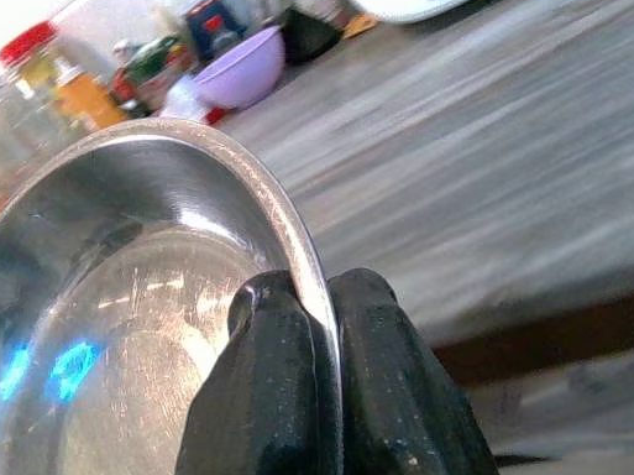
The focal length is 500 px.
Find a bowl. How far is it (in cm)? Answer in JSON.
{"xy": [245, 73], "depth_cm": 66.8}
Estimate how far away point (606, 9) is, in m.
0.358
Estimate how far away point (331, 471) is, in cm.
6.9
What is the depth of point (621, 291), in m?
0.184
